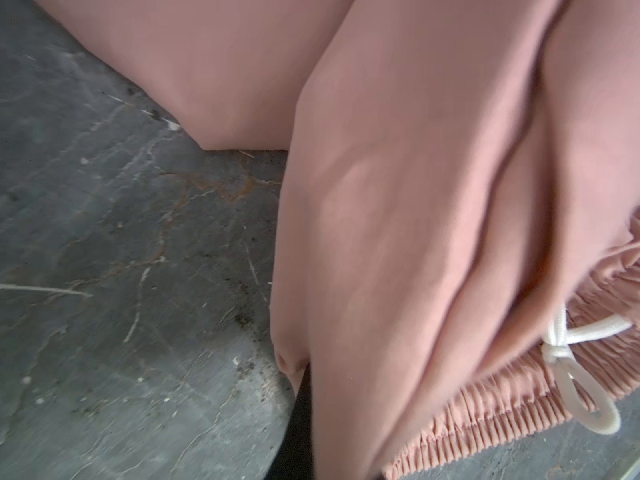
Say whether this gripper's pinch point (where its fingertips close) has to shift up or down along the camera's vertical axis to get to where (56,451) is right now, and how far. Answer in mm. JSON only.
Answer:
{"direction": "down", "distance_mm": 36}

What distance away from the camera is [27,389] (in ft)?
0.377

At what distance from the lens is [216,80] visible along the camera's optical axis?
113 millimetres

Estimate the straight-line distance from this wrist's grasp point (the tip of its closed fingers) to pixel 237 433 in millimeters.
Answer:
71

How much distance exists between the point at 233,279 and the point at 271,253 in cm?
2.1

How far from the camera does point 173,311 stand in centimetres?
12.5

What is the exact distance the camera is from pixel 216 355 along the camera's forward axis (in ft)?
0.428

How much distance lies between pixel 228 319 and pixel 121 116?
9.4 centimetres

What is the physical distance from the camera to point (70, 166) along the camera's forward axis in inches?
4.36

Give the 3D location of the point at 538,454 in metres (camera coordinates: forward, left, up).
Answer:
(0.184, -0.148, -0.136)

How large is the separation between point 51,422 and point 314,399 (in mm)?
121

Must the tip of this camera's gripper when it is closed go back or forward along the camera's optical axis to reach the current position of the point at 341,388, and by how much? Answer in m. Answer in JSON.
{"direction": "back", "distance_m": 0.017}

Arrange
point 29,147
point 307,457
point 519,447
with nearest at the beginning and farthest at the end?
point 307,457 < point 29,147 < point 519,447

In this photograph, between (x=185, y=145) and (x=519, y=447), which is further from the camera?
(x=519, y=447)

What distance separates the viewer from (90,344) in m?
0.118

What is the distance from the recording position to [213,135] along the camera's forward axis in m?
0.120

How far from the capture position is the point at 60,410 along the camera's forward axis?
118mm

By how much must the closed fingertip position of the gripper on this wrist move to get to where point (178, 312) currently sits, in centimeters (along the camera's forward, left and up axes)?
(2.9, 6.6, 1.7)

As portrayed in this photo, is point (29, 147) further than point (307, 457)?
Yes

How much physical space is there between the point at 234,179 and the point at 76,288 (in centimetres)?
7.8

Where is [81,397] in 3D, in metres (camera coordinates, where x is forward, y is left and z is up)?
(0.119, 0.102, -0.063)

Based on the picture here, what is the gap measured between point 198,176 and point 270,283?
57 millimetres

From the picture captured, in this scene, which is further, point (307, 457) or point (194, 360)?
point (194, 360)

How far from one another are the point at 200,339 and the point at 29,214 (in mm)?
82

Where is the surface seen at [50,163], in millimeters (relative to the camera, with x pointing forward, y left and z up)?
(109, 108, 29)

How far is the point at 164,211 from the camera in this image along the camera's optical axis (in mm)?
120

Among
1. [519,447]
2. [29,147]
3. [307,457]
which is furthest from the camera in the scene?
[519,447]
